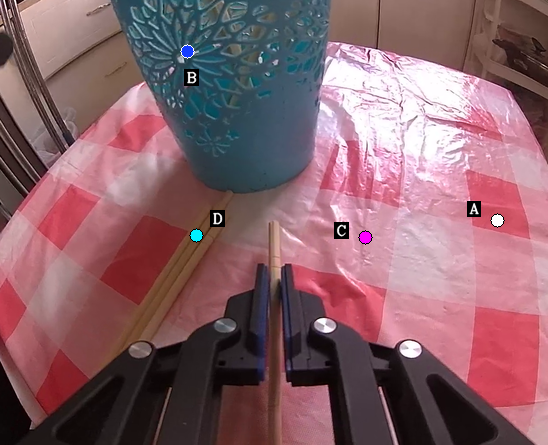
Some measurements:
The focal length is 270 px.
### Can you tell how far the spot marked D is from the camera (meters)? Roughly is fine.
0.16 m

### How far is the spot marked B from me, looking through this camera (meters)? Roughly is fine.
0.10 m

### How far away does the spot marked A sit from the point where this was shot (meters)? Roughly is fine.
0.14 m

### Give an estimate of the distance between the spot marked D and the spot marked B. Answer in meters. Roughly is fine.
0.10 m

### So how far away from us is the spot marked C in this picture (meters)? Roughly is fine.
0.15 m

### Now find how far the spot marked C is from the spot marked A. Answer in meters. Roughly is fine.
0.10 m

